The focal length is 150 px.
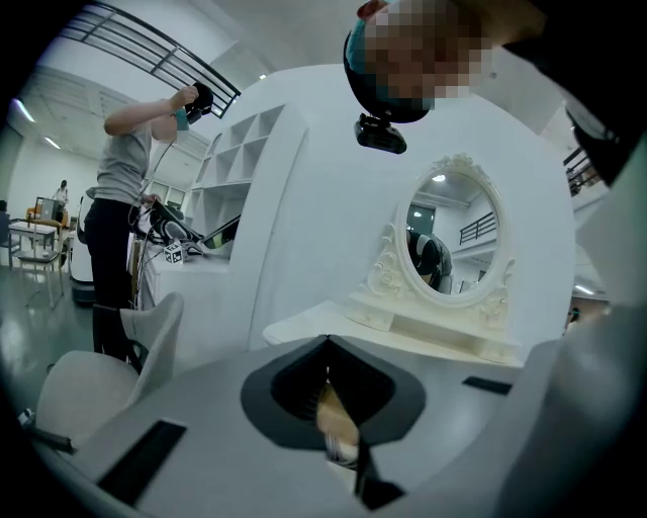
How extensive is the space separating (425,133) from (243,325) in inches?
62.73

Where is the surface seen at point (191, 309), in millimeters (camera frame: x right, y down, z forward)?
(-636, 240, 575)

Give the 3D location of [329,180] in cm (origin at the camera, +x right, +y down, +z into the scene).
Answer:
(2.6, -45.1, 81.9)

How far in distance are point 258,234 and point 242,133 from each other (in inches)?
43.23

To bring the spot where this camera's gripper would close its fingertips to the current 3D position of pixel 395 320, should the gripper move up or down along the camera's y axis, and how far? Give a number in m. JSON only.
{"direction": "down", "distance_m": 0.167}

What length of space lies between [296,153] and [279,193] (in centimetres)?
33.5

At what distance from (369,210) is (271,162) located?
2.072ft

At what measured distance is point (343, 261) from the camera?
2.439ft

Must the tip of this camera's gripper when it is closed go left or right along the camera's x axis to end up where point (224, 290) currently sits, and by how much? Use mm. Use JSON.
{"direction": "left", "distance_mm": 546}

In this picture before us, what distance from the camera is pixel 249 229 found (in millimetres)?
786

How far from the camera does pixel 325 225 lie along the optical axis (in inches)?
31.64

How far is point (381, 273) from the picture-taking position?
0.620 meters

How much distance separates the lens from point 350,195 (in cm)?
75.9

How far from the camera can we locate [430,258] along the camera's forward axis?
1.959ft

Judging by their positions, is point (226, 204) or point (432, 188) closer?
point (432, 188)

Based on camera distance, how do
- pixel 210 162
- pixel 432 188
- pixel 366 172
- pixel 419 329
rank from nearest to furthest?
pixel 419 329
pixel 432 188
pixel 366 172
pixel 210 162

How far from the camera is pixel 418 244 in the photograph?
612mm

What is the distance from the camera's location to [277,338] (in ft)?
1.083

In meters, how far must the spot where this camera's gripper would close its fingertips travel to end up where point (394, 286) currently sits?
0.567

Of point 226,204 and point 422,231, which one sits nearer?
point 422,231

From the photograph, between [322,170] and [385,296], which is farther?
[322,170]

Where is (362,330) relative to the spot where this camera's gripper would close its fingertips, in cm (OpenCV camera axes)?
(12.2, 19.2, 37.9)

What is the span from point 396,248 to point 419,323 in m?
0.307

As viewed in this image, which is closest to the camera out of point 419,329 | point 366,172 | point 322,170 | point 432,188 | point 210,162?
point 419,329

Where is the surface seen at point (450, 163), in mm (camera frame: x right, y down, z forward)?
(577, -440, 512)

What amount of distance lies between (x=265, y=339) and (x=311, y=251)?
1.821 feet

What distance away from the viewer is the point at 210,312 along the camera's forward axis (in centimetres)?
67.1
